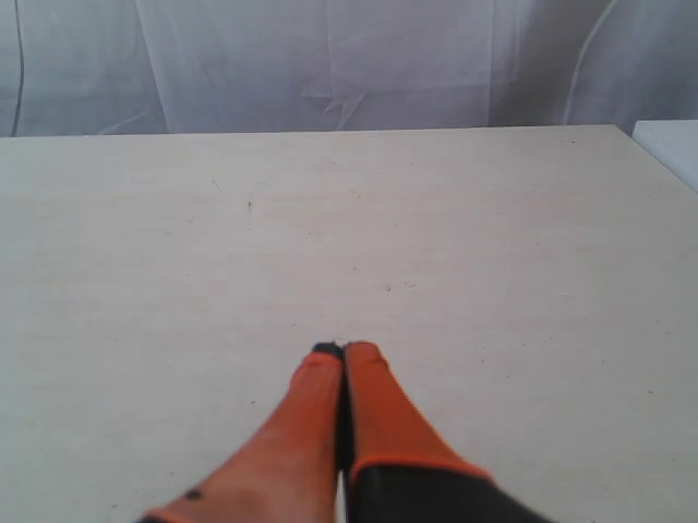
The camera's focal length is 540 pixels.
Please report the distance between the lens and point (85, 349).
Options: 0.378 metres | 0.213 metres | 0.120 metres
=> 0.378 metres
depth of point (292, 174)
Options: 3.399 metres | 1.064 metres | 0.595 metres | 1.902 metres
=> 0.595 metres
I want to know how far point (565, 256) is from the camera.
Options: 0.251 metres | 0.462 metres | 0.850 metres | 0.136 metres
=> 0.462 metres
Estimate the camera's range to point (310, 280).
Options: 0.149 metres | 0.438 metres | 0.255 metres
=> 0.438 metres
